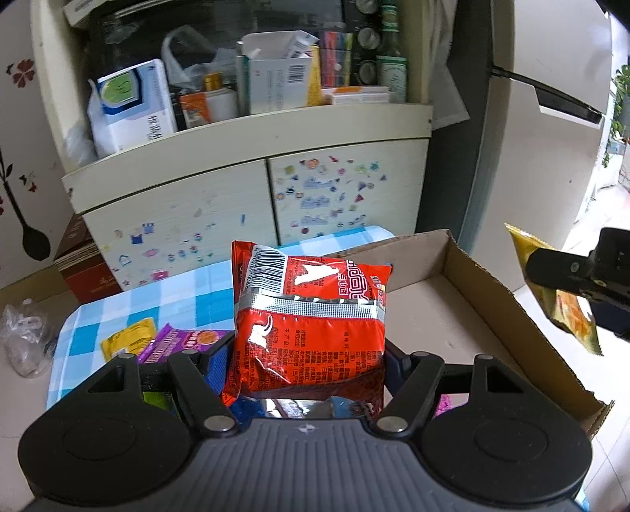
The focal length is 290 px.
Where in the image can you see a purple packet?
(177, 343)

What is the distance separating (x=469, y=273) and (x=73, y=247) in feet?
2.33

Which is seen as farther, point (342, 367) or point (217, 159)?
point (217, 159)

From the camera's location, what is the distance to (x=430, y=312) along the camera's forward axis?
1.035 ft

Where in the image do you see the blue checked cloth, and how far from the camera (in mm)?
(177, 284), 395 mm

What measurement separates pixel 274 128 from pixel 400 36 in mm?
266

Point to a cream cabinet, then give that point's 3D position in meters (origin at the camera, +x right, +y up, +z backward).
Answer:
(244, 189), at (-0.081, 0.105, -0.368)

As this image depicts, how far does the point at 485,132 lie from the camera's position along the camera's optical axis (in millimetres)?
368

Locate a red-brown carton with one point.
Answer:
[85, 264]

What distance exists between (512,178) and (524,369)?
1.038ft

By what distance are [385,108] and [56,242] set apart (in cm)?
101.8

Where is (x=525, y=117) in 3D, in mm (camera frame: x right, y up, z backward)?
(334, 233, -306)

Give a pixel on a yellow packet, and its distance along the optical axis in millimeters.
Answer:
[128, 341], 307 millimeters

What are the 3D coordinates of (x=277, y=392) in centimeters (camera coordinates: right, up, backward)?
(-1.2, -5.0, -11.2)

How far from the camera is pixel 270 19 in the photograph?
0.31 metres

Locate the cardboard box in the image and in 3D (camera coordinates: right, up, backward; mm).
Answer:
(484,284), at (204, -16, -290)

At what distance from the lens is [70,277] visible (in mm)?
497

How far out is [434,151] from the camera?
1.596 feet

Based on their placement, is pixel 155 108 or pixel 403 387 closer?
pixel 403 387

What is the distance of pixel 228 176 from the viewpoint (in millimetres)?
348

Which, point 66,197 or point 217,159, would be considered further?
point 66,197

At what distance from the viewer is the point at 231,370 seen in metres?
0.11

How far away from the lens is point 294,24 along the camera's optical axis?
1.030 feet
